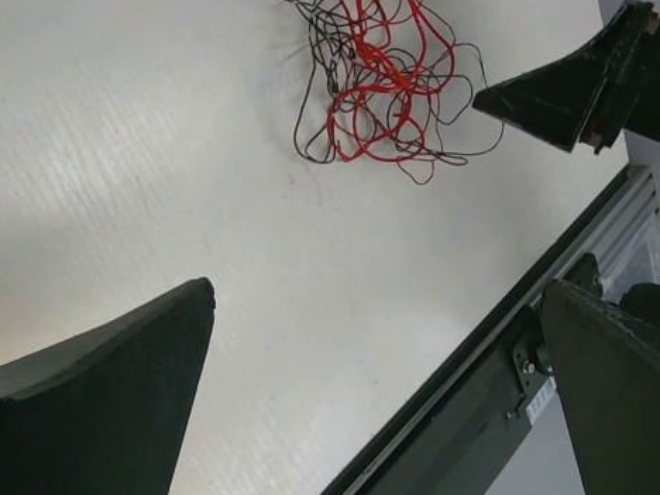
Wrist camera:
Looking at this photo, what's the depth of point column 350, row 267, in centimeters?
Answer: 44.7 centimeters
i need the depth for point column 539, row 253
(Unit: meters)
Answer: 0.611 meters
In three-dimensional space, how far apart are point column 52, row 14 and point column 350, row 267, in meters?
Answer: 0.260 meters
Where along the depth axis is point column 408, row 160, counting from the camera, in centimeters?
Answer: 47.4 centimeters
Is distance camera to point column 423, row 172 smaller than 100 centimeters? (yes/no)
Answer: yes
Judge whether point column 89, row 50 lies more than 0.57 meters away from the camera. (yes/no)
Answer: no
